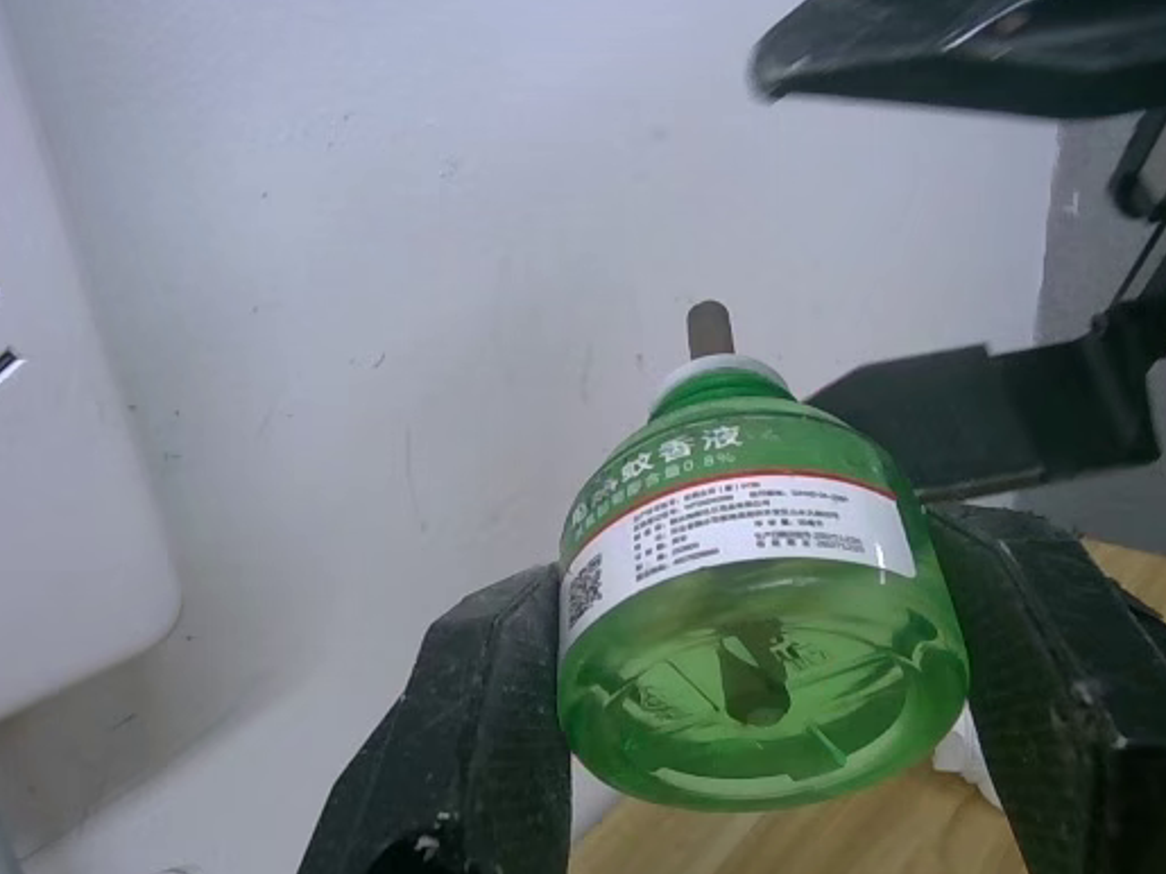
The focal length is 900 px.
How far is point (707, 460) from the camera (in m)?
0.09
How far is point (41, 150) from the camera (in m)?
0.13
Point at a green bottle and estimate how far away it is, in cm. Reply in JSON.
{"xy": [761, 655], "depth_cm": 8.3}
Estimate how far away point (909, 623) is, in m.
0.08
